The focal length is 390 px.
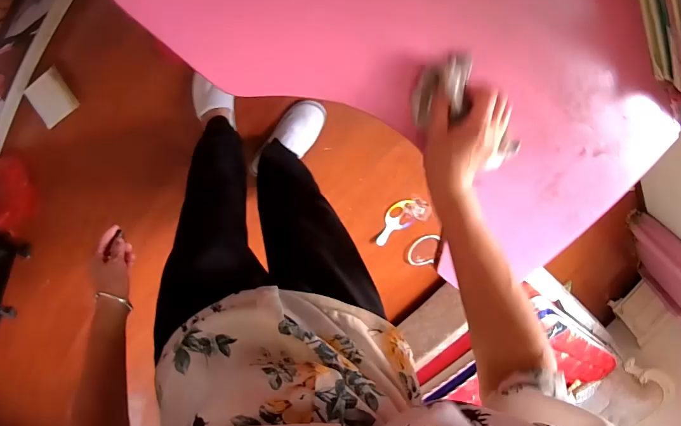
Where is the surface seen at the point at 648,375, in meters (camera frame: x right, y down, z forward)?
(2.305, 1.282, 2.077)

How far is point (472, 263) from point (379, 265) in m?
1.122

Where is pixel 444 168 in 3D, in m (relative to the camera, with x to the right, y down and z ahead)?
(0.108, -0.045, 0.396)

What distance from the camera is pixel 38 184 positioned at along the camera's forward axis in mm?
909

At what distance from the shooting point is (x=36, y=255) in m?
1.018

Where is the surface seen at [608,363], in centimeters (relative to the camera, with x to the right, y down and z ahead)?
(185.6, 108.7, 210.8)

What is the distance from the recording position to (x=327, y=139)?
3.704 ft

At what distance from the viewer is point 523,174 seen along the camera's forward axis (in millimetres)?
504

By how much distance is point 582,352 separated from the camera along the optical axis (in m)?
1.682

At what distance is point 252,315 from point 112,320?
0.608 feet

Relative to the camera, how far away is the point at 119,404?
36.7cm

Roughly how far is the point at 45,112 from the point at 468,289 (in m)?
1.024

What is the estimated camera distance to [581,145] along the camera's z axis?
496 mm

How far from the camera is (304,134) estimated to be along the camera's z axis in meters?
1.056

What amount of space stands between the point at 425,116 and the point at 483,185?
15.6 cm

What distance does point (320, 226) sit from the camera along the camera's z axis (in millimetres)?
738
